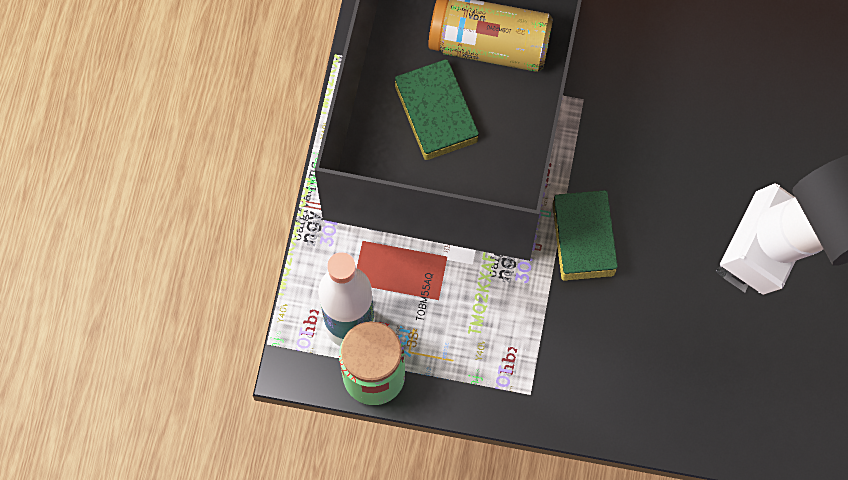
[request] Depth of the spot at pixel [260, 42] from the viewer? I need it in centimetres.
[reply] About 308cm
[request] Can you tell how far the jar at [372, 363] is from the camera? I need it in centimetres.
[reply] About 187cm
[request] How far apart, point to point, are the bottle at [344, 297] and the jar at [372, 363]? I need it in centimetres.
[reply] About 9cm
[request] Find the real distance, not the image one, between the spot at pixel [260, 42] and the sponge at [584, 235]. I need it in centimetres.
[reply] About 124cm
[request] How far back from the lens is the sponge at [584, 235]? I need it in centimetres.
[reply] About 200cm
